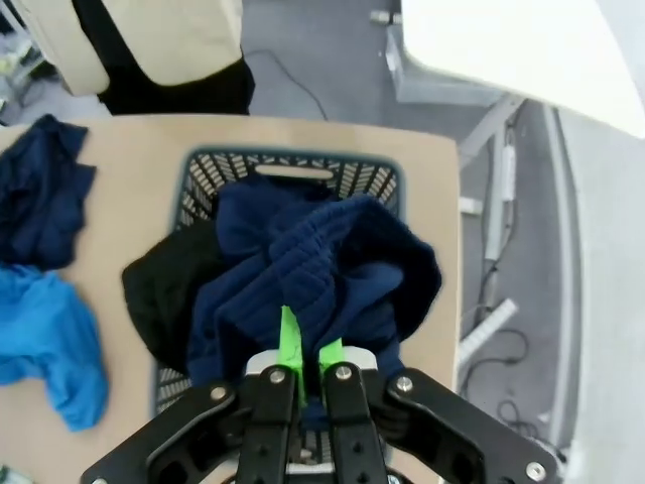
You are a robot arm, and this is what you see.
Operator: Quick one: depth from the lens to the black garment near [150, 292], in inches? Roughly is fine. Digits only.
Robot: 12
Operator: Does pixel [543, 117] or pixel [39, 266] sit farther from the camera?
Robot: pixel [543, 117]
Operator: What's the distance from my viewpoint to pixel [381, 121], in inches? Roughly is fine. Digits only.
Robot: 59
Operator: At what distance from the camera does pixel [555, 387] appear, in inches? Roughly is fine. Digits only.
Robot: 52
